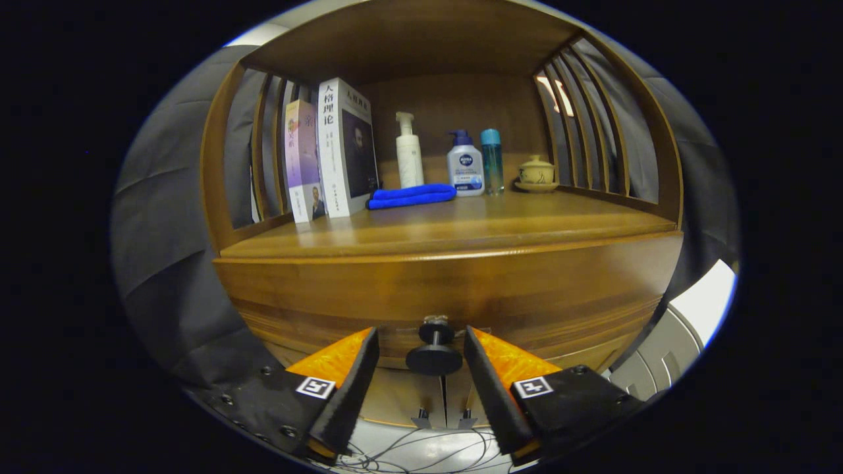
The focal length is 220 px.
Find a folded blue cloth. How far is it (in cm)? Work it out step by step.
Pixel: (412, 195)
Edges: (368, 200), (456, 190)
Size in pixels = sqrt((456 - 368)^2 + (200 - 190)^2) = 89 px
Real size: about 13.2 cm
Depth = focal length * real size / size in pixels = 220 * 13.2 / 89 = 32.6 cm
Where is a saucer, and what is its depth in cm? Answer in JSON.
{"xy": [536, 187], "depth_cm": 34.2}
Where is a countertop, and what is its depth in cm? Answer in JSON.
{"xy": [462, 230], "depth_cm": 15.8}
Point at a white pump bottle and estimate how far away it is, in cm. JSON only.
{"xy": [409, 151], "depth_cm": 33.8}
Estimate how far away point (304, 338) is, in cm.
17.7
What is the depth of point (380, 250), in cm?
14.4
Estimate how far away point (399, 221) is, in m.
0.21
